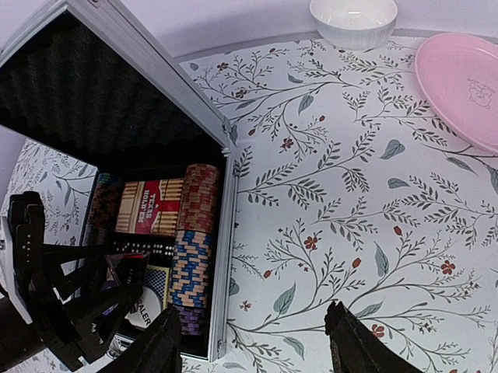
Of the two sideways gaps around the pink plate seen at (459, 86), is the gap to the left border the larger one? yes
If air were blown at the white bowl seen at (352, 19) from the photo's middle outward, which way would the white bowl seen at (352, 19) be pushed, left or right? right
